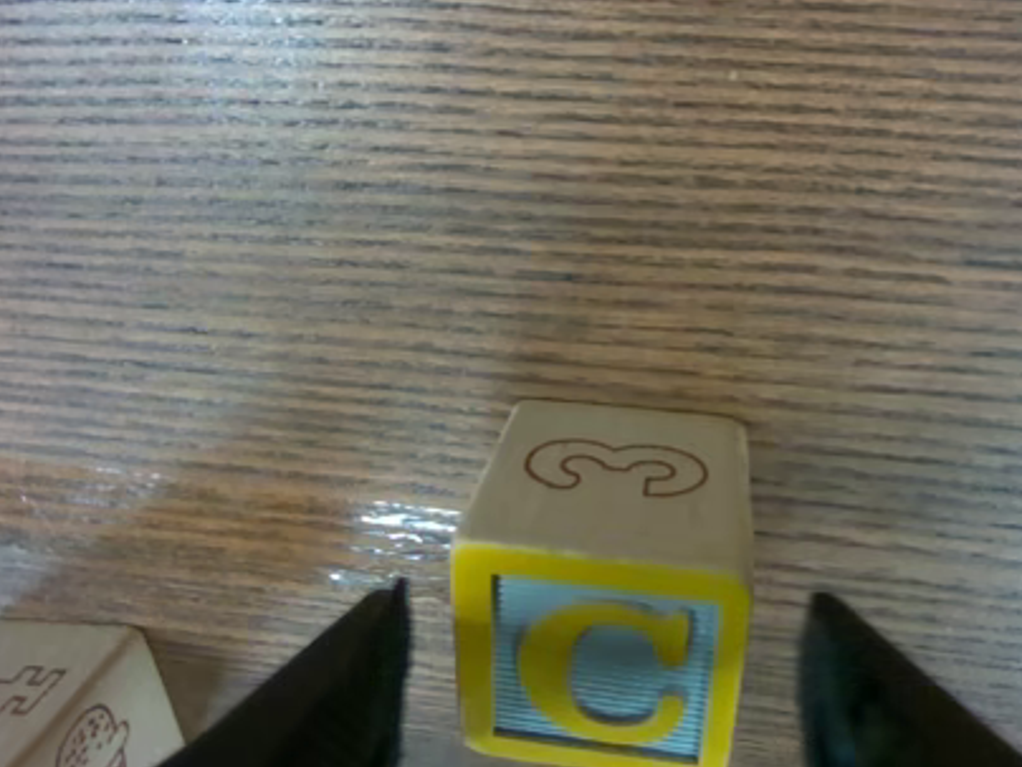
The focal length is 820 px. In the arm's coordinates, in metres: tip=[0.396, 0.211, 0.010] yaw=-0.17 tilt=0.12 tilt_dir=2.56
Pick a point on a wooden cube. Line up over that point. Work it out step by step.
Wooden cube: pixel (603, 537)
Spot straight below the gripper: (602, 630)
Gap right in the picture ≈ 0.001 m
Gap up in the picture ≈ 0.018 m
Picture right, in the arm's axes = (cos(yaw), sin(yaw)) = (cos(-0.17), sin(-0.17)) = (0.986, -0.169)
Picture up, in the arm's axes = (-sin(yaw), cos(yaw)) = (0.169, 0.986)
Move = gap right × picture right + gap up × picture up = 0.001 × (0.986, -0.169) + 0.018 × (0.169, 0.986) = (0.004, 0.018) m
Target = tip + move = (0.396, 0.211) + (0.004, 0.018) = (0.400, 0.229) m
Length of the move = √(0.004² + 0.018²) = 0.018 m
Lined up before moving (within 0.02 m)? 0.018 < 0.02, so yes
